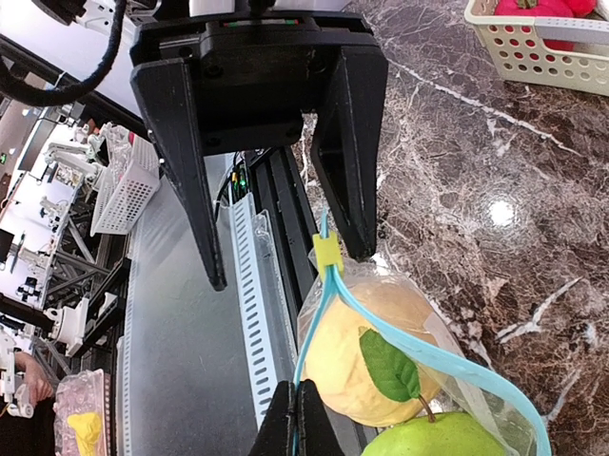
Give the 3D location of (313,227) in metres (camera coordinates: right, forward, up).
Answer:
(0.019, 0.347, 0.001)

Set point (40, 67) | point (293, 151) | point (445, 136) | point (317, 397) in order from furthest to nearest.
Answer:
point (40, 67) → point (293, 151) → point (445, 136) → point (317, 397)

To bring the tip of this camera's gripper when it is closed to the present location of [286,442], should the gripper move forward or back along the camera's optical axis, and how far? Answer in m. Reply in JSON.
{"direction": "back", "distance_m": 0.032}

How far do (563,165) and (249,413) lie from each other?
36.5 cm

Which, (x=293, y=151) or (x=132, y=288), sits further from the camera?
(x=132, y=288)

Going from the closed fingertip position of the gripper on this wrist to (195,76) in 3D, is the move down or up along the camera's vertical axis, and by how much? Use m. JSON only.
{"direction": "up", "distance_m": 0.107}

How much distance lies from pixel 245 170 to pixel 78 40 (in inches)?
19.11

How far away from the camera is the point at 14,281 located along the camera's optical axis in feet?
8.114

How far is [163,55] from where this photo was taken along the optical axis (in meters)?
0.101

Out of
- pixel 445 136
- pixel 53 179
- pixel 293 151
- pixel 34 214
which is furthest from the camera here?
pixel 53 179

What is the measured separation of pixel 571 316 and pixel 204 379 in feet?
1.265

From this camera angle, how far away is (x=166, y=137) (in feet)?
0.314

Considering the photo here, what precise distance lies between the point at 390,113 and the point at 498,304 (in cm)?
23.5

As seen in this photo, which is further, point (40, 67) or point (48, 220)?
point (48, 220)

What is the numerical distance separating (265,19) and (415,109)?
0.835 ft

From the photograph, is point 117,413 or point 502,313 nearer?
point 502,313

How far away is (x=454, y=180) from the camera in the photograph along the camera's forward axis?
255 mm

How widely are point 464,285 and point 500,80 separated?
0.204 meters

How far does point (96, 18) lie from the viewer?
302 mm

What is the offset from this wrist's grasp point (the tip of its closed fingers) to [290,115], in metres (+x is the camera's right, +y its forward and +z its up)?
(-0.003, 0.051, 0.104)

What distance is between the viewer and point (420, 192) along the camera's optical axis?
275 mm

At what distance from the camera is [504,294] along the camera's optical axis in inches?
7.56

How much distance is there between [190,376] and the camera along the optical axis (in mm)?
386

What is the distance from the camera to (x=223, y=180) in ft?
1.758

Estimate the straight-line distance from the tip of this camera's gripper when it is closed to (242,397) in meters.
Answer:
0.260

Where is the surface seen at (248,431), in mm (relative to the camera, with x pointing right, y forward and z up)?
(-48, 287, -208)

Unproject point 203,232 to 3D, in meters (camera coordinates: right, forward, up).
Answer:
(-0.029, 0.101, -0.001)
